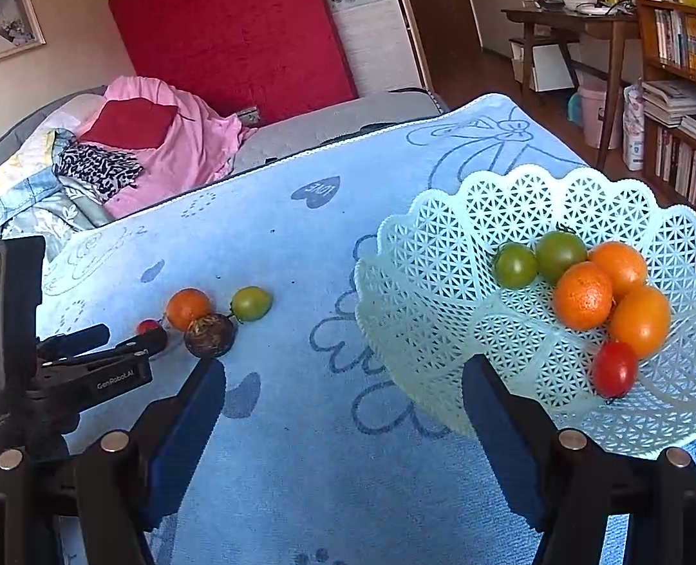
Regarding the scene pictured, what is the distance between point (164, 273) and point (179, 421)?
37.3 cm

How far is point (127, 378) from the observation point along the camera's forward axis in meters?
0.209

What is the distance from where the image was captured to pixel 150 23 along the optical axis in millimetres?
2509

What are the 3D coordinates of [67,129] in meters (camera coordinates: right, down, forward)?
(-1.448, -0.767, 1.552)

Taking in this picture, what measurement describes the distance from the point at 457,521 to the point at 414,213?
177 millimetres

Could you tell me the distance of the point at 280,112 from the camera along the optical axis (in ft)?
9.570

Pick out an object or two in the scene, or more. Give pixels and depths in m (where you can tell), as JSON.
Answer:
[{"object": "red tomato", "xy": [147, 325]}, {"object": "pale lattice basket", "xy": [448, 250], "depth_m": 0.251}]

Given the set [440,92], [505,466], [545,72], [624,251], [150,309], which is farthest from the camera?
[440,92]

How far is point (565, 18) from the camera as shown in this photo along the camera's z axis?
1.265m

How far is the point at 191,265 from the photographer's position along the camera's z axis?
1.341ft

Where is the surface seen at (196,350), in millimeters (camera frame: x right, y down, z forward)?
(-114, 52, 282)

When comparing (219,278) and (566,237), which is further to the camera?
(219,278)

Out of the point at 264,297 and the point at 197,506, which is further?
the point at 264,297

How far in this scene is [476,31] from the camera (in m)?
4.375

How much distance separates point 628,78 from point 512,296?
6.686 ft

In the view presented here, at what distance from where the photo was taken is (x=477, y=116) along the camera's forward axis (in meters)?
0.494

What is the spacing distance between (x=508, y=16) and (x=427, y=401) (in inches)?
106.87

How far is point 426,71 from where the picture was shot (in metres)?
3.058
